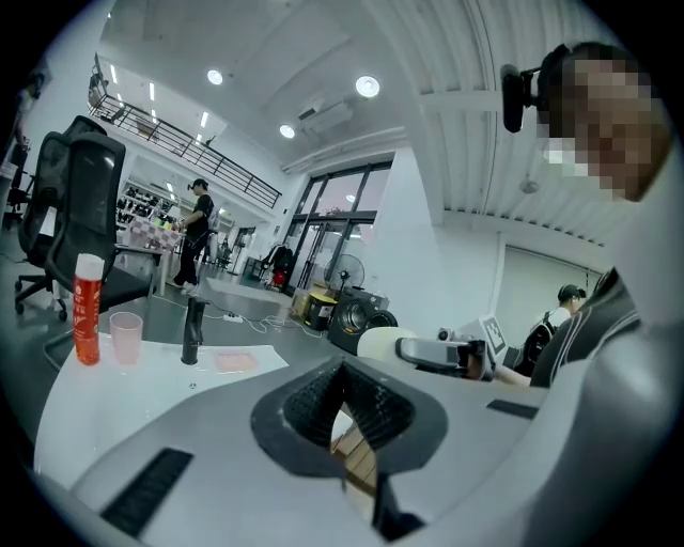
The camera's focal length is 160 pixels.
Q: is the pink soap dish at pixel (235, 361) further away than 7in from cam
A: Yes
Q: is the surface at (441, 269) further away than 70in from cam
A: Yes
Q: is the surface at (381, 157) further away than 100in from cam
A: Yes
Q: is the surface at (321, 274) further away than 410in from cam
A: No
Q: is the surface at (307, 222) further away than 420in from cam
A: No
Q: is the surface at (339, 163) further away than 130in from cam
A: Yes
